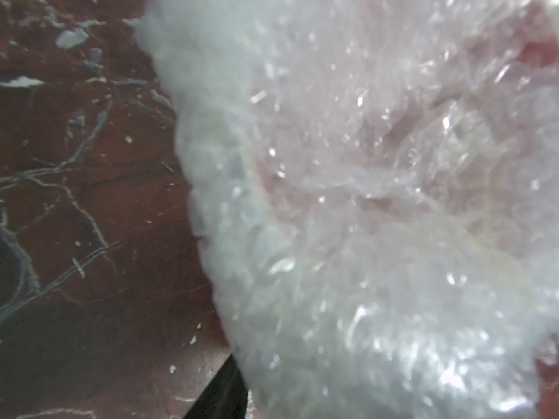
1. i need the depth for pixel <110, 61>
About 13.2 cm.
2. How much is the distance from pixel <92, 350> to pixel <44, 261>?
Estimated: 4.3 cm.
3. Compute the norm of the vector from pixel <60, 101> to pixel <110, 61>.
It comes to 2.7 cm.
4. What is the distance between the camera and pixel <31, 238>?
13.1 cm.
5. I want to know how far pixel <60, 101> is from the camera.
Somewhere near 13.2 cm.
